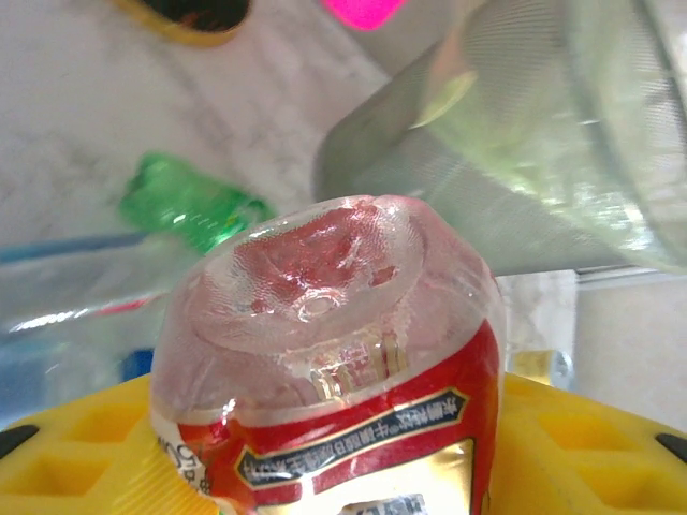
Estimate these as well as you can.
Query: Calculate the distance from the surface at (164,376) to the bin at (515,161). Report lengths in millimeters. Leave out the unit.
Result: 245
Query: Calculate the distance from the surface at (236,271) to the surface at (254,167). Report lengths in millimeters. Leave out the unit.
Result: 353
Query: Calculate the distance from the surface at (102,402) to the surface at (161,31). Report lengths in millimeters. Leave out the unit.
Result: 393
Query: Calculate the distance from the surface at (516,253) to the surface at (234,64). Report lengths in millimeters. Leave out the unit.
Result: 326
Query: How far does the surface at (102,402) lie from the point of view of this shot in millimeters? Leave out the unit.
Result: 73
Query: Farther one, the bin at (515,161) or the surface at (254,167)?
Result: surface at (254,167)
